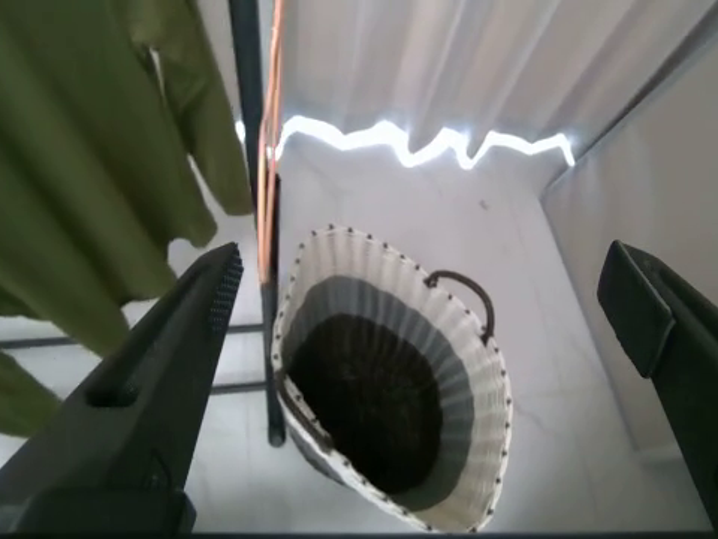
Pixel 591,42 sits 120.6 centimeters from the camera.
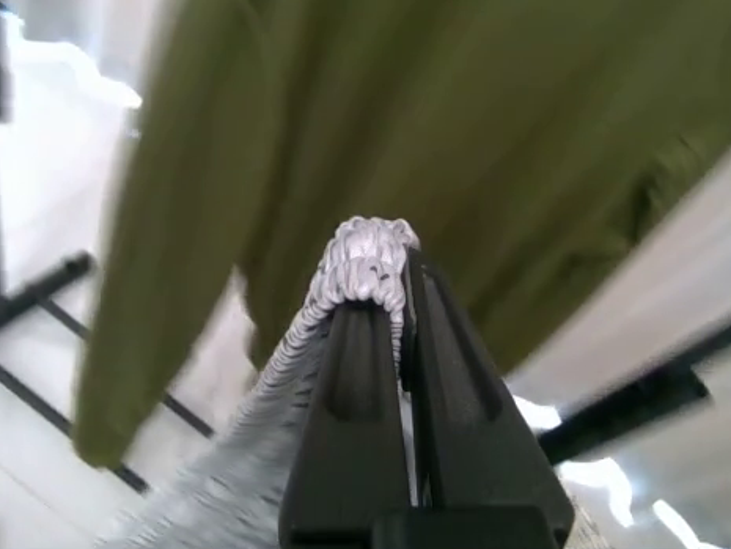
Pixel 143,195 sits 28.1 centimeters from the camera.
